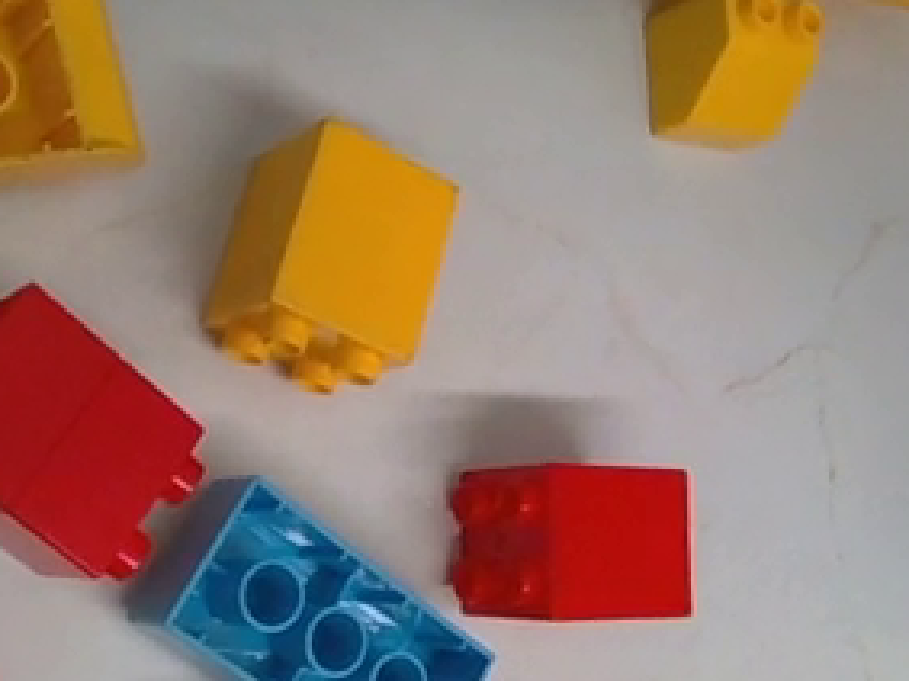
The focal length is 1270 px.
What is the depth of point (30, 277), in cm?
23.4
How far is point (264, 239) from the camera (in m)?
0.238
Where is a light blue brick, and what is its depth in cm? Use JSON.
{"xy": [316, 631], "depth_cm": 24.1}
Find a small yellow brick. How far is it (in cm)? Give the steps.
Pixel: (733, 53)
Edges: (647, 64), (814, 64)
Size in pixels = 814 − 647 = 167 px
True size ≈ 4.1 cm
Distance from the camera = focal length × true size / size in pixels = 1270 × 4.1 / 167 = 31.2 cm
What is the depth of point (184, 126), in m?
0.254
